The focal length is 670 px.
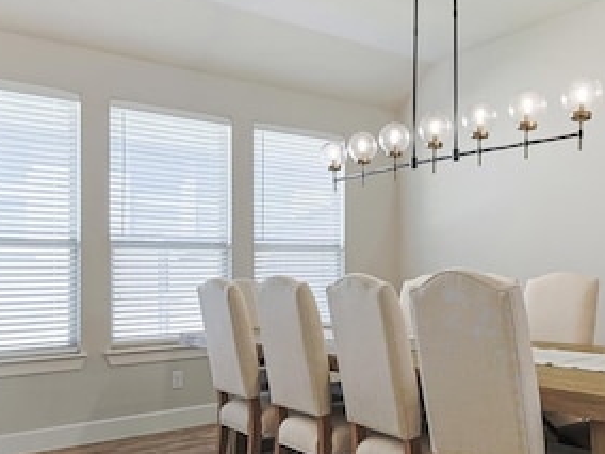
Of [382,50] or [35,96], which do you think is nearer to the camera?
[35,96]

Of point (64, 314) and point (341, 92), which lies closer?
point (64, 314)

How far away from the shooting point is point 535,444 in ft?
5.92

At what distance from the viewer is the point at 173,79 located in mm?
5149

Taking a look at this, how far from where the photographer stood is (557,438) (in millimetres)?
2801

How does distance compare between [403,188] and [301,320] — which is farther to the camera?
[403,188]

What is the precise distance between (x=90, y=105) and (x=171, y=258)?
3.87ft

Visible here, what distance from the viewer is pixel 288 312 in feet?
9.48

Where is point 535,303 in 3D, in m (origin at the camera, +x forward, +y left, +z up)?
(3.54, -1.30, -0.43)

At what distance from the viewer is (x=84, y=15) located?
4575 millimetres

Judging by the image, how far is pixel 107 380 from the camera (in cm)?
477

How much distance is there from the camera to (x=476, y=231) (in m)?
5.22

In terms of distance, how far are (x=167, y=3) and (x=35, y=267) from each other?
1917 millimetres

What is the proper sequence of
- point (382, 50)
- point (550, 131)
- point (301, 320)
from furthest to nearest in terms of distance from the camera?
1. point (382, 50)
2. point (550, 131)
3. point (301, 320)

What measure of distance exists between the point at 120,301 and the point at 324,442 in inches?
98.3

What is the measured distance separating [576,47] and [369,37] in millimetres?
1605

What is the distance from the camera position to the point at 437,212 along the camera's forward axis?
18.5 ft

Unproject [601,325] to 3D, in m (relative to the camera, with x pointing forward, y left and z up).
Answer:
(4.11, -1.97, -0.64)

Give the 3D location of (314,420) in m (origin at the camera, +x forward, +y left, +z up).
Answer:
(2.93, -0.06, -0.85)

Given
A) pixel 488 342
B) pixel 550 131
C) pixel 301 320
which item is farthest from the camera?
pixel 550 131

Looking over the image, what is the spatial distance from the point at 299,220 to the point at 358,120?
109cm

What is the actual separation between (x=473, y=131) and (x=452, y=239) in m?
2.37

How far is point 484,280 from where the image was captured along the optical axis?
6.08ft
